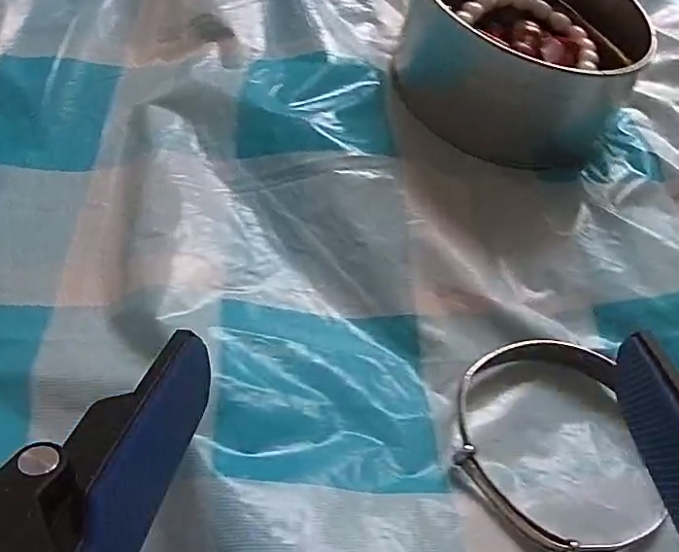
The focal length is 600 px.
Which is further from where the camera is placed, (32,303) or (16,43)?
(16,43)

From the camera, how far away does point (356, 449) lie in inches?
5.54

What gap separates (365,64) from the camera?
224 mm

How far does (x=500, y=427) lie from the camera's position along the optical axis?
0.506ft

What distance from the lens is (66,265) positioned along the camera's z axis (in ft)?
0.566

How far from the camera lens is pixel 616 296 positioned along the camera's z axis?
176mm

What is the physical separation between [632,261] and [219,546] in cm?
15.3

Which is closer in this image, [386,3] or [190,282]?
[190,282]

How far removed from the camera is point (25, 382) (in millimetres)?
147

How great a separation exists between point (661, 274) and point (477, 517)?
106 millimetres

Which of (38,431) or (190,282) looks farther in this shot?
(190,282)

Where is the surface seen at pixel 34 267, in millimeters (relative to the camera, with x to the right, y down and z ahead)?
(-95, 1, 171)

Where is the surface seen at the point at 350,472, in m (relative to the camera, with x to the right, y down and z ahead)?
(0.002, 0.046, 0.134)

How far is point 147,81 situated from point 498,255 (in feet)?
0.481

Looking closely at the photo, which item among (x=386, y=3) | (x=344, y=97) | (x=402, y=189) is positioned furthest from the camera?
(x=386, y=3)

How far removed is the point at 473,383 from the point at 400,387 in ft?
0.067

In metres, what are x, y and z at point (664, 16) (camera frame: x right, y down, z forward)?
(0.168, -0.131, 0.255)

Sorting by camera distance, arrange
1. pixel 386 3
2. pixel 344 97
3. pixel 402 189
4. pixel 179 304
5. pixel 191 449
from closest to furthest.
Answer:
pixel 191 449, pixel 179 304, pixel 402 189, pixel 344 97, pixel 386 3

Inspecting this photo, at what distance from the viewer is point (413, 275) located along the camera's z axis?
0.176 meters

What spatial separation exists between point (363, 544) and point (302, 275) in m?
0.082

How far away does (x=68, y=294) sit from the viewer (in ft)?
0.545

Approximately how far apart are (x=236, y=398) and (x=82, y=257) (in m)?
0.073

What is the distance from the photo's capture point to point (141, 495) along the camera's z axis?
87mm
